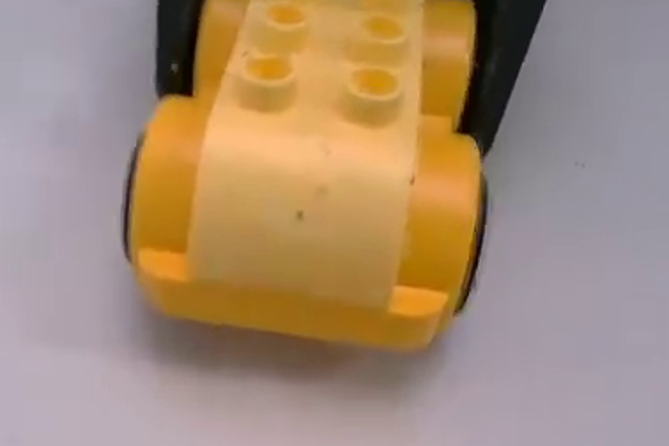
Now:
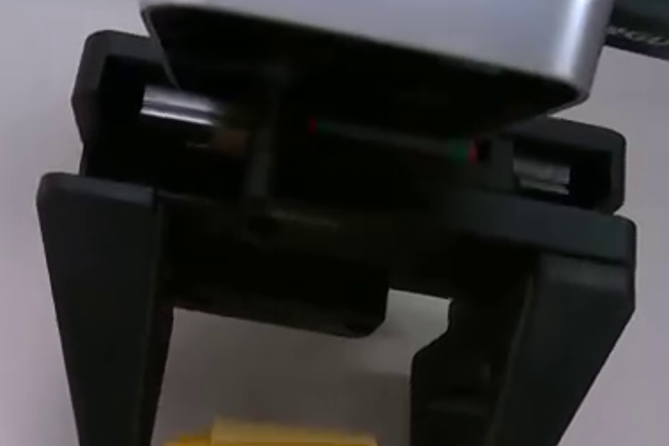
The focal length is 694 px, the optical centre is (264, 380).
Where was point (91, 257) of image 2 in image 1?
out of view
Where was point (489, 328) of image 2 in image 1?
out of view
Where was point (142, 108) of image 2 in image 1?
out of view
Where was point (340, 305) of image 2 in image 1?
out of view
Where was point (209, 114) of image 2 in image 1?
out of view
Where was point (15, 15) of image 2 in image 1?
out of view
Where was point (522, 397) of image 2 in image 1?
out of view
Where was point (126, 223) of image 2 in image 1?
out of view
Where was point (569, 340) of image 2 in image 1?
out of view
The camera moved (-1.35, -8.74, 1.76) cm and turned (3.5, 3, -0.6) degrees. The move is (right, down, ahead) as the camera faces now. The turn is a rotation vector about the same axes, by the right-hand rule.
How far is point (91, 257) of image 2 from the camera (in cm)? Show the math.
In image 1: out of view, so can't triangulate
Estimated depth ~ 11.3 cm
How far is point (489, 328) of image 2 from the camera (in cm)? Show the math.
In image 1: out of view, so can't triangulate
Estimated depth ~ 13.0 cm
